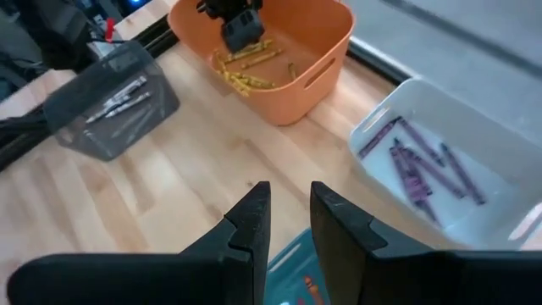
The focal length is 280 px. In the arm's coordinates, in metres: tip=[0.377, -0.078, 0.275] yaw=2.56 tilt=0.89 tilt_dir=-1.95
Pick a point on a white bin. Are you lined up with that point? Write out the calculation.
White bin: pixel (495, 127)
Where the gripper would land if it went straight down: (328, 268)
Offset right in the picture ≈ 0.208 m
Offset up in the picture ≈ 0.141 m
Picture right, in the arm's axes = (cos(yaw), sin(yaw)) = (cos(2.56), sin(2.56)) = (-0.836, 0.549)
Picture up, in the arm's axes = (-sin(yaw), cos(yaw)) = (-0.549, -0.836)
Move = offset right × picture right + offset up × picture up = 0.208 × (-0.836, 0.549) + 0.141 × (-0.549, -0.836) = (-0.251, -0.004) m
New position = tip + move = (0.377, -0.078) + (-0.251, -0.004) = (0.126, -0.082) m
Distance to move = √((-0.251)² + (-0.004)²) = 0.251 m
Lined up (within 0.02 m)? 0.251 ≥ 0.02, so no
